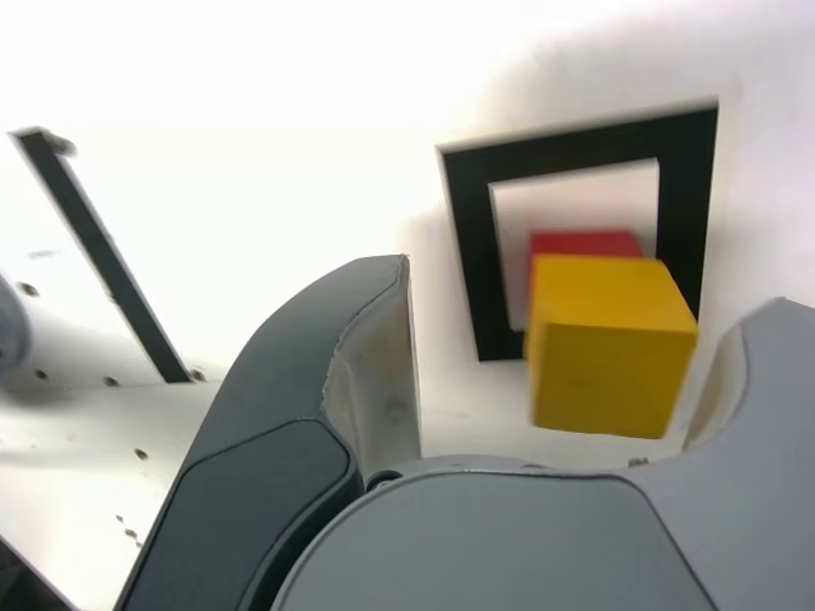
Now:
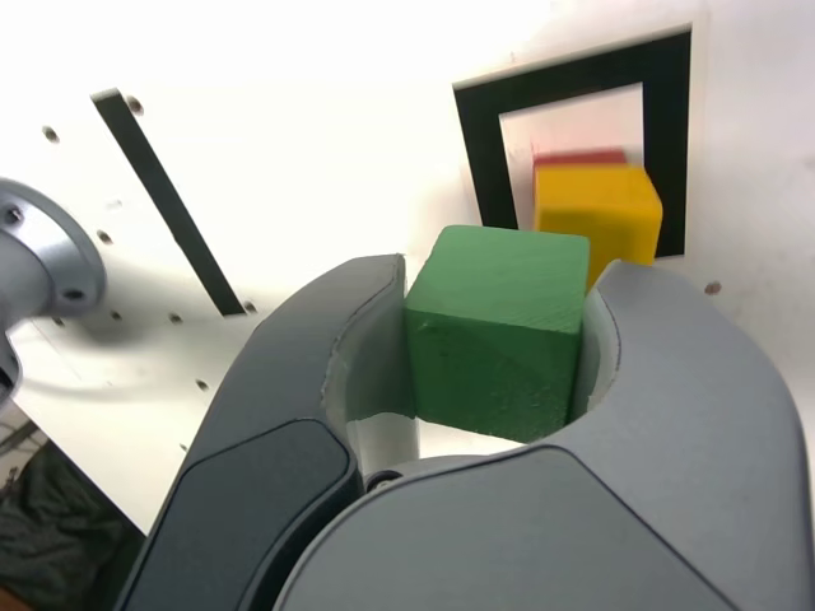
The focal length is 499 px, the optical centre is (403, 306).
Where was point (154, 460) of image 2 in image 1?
[86, 529]
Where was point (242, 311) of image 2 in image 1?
[188, 379]
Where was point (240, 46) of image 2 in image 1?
[188, 87]
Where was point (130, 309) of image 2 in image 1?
[58, 369]
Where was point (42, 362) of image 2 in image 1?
out of view
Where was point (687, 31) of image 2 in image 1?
[712, 107]
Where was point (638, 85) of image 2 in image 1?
[653, 161]
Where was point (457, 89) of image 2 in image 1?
[445, 153]
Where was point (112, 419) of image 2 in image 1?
[38, 484]
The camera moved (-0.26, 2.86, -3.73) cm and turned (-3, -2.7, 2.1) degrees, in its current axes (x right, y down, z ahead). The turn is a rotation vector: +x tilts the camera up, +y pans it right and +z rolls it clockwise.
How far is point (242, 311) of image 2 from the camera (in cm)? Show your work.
In image 1: (188, 379)
Lens distortion: small
Corrected for the turn = (188, 379) rotated by (3, 2.7, -2.1) degrees = (219, 359)
Shift in y = 359 - 311 = 48 px
Pixels from centre = 359 - 306 = 53 px
Depth = (focal length × move down - pixels from centre × move ahead) / shift = (499 × 2.86 - 53 × (-3.73)) / 48 = (1427.14 - (-197.69)) / 48 = 1624.83 / 48 = 33.9 cm
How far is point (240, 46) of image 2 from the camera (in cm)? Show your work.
In image 1: (188, 87)
Lens distortion: small
Corrected for the turn = (188, 87) rotated by (3, 2.7, -2.1) degrees = (202, 67)
Shift in x = 202 - 240 = -38 px
Pixels from centre = 202 - 403 = -201 px
Depth = (focal length × move right - pixels from centre × move ahead) / shift = (499 × (-0.26) - (-201) × (-3.73)) / (-38) = (-129.74 - 749.73) / (-38) = -879.47 / (-38) = 23.1 cm
